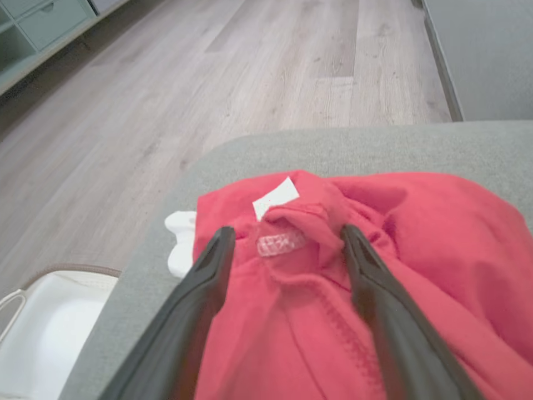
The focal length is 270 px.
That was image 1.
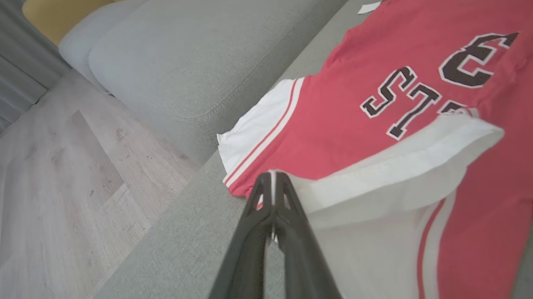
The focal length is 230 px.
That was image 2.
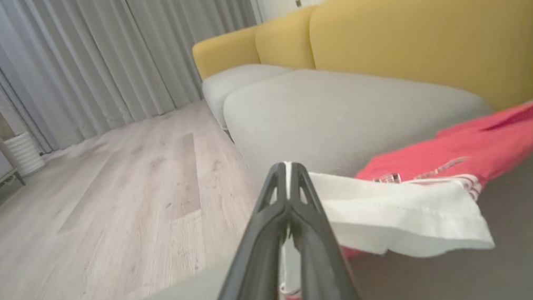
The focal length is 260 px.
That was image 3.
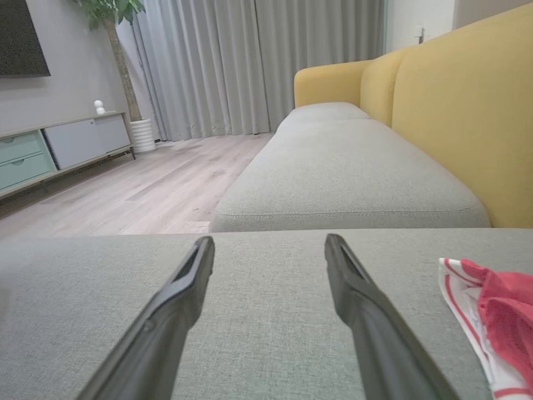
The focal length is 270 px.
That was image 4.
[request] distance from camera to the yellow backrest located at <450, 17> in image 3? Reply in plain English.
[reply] The distance from the camera to the yellow backrest located at <450, 17> in image 3 comes out to 25.6 in.
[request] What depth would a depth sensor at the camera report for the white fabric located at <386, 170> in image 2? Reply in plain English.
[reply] The image puts the white fabric located at <386, 170> in image 2 at a depth of 4.9 in.
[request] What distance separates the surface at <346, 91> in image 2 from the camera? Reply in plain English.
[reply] The surface at <346, 91> in image 2 has a depth from the camera of 9.5 in.
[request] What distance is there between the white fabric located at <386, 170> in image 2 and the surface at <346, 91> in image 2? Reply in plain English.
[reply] The segment joining the white fabric located at <386, 170> in image 2 and the surface at <346, 91> in image 2 has a length of 5.5 in.
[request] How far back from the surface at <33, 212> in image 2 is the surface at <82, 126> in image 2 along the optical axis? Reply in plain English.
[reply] The range offset of the surface at <82, 126> in image 2 beyond the surface at <33, 212> in image 2 is 13.9 in.
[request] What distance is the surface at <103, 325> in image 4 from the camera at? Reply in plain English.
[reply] Looking through the camera, the surface at <103, 325> in image 4 is about 9.3 in away.
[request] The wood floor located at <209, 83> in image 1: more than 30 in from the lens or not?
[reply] yes
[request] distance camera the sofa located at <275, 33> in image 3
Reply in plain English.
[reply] The distance between the lens and the sofa located at <275, 33> in image 3 is 75.4 in.
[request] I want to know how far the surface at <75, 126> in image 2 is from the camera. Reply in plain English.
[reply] Judging by eye, the surface at <75, 126> in image 2 is 62.3 in from the camera.
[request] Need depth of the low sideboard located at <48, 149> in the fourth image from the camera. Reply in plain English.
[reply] Along the camera's viewing axis, the low sideboard located at <48, 149> in the fourth image is 79.7 in out.
